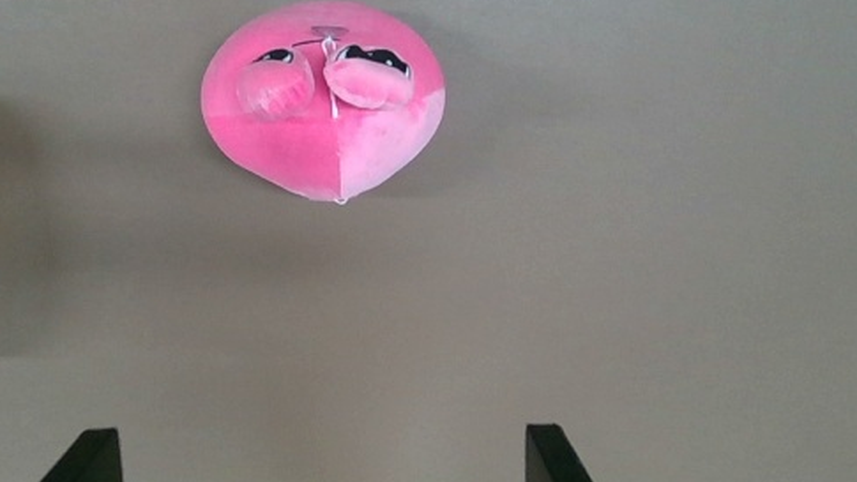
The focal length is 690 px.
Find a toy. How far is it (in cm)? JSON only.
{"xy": [324, 89], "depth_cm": 44.8}
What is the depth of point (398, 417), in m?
0.67
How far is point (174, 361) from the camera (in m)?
0.66
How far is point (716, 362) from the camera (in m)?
0.65
